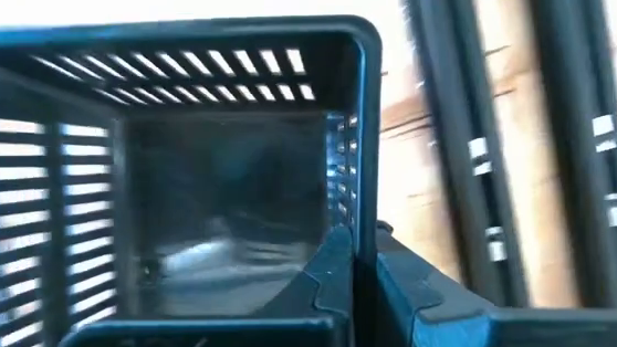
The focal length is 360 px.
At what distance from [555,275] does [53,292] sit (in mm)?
212

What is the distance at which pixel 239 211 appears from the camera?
6.43 inches

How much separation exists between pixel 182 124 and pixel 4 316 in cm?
9.0

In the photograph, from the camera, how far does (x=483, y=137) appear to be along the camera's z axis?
14.4 centimetres

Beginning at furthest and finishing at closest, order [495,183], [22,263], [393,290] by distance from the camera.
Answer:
1. [495,183]
2. [22,263]
3. [393,290]

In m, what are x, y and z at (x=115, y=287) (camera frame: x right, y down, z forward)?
(-0.086, 0.051, 0.161)

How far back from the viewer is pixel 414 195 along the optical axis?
0.157m

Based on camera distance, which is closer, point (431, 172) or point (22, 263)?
point (22, 263)

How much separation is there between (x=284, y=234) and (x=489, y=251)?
0.288 ft

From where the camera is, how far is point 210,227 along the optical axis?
0.164 meters

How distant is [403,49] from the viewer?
0.504 ft

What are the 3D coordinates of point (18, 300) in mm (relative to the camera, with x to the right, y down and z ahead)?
(-97, 42, 123)

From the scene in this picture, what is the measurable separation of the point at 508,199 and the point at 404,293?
0.337 ft

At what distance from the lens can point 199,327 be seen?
0.114ft

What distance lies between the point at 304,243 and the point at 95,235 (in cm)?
8.8

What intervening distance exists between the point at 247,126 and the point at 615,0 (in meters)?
0.177

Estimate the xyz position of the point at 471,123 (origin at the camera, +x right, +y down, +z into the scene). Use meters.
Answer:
(0.067, -0.021, 0.144)

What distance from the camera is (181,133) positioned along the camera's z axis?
0.524 ft

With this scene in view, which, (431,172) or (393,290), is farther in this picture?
(431,172)

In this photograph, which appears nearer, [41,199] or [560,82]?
[41,199]

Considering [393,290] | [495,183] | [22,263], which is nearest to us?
[393,290]

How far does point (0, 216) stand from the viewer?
0.384 ft

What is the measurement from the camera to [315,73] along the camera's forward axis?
0.368 ft
